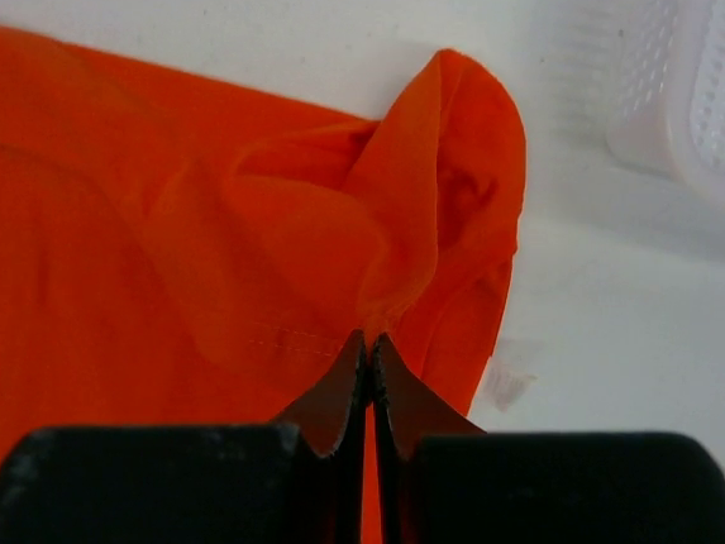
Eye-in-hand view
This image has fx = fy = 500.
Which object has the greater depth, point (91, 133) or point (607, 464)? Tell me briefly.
As for point (91, 133) and point (607, 464), the farther away is point (91, 133).

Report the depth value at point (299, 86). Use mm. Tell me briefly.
The depth of point (299, 86) is 278 mm.

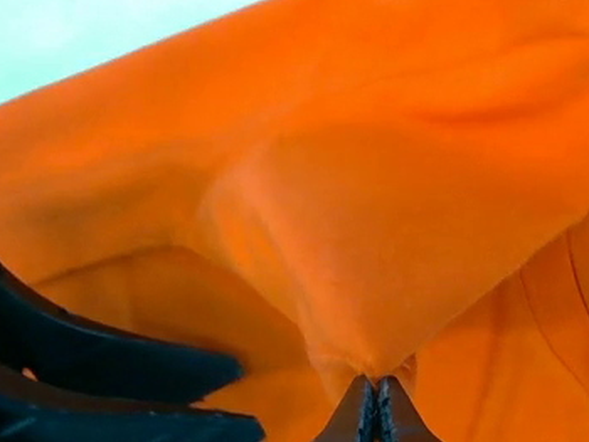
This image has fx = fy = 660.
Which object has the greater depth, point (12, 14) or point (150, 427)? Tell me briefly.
As for point (12, 14) and point (150, 427), the farther away is point (12, 14).

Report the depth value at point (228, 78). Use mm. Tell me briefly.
The depth of point (228, 78) is 306 mm.

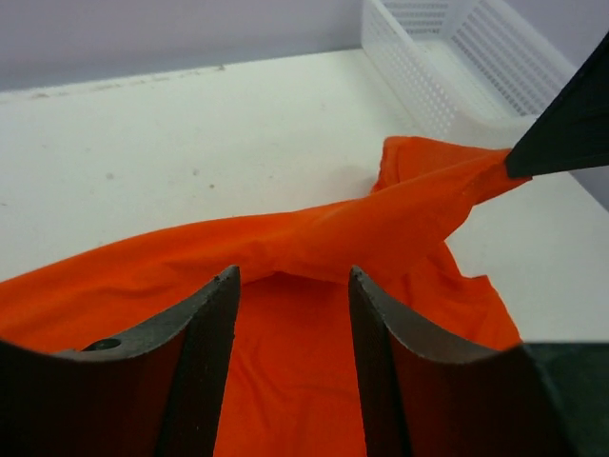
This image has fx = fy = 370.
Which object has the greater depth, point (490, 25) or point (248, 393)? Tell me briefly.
As for point (490, 25) and point (248, 393), the farther away is point (490, 25).

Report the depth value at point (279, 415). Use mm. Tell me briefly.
The depth of point (279, 415) is 306 mm.

